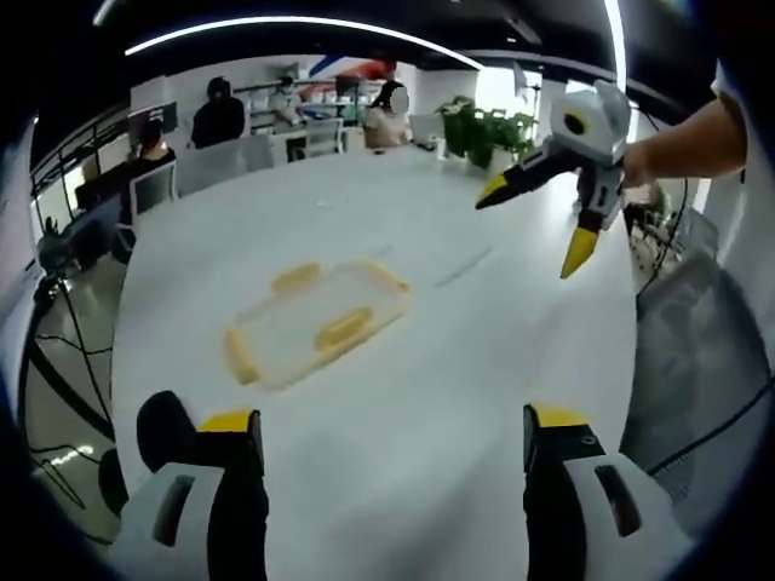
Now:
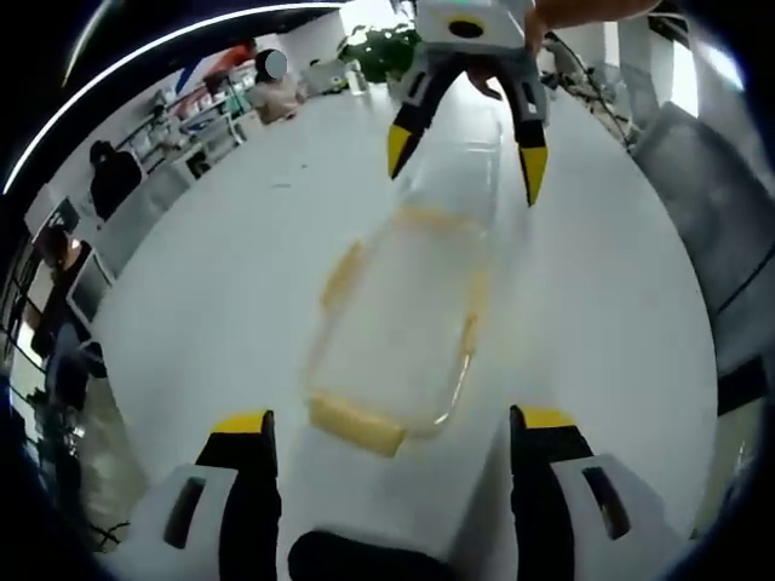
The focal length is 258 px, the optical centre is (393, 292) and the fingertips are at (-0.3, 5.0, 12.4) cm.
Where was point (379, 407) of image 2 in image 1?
[258, 360]
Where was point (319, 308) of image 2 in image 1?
[269, 289]
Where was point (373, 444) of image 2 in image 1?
[240, 374]
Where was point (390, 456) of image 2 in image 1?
[243, 386]
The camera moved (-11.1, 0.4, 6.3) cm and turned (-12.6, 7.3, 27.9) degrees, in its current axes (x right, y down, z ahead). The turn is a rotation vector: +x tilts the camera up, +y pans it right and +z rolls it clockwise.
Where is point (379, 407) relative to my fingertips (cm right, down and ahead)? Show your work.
In image 1: (258, 360)
Lens distortion: too large to triangulate
Depth ≈ 14.9 cm
Right of the camera ≈ -0.9 cm
Down from the camera ≈ 7.2 cm
From the fingertips = (right, down, depth) - fingertips = (-0.9, 7.2, 14.9) - (-0.3, 5.0, 12.4) = (-0.6, 2.2, 2.5) cm
Would closing now pinch that exact spot? no
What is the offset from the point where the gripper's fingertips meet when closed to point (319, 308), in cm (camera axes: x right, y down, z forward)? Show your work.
In image 1: (269, 289)
Lens distortion: too large to triangulate
Depth ≈ 20.4 cm
Right of the camera ≈ -6.1 cm
Down from the camera ≈ 1.3 cm
From the fingertips = (right, down, depth) - fingertips = (-6.1, 1.3, 20.4) - (-0.3, 5.0, 12.4) = (-5.8, -3.7, 8.0) cm
Would closing now pinch that exact spot? no
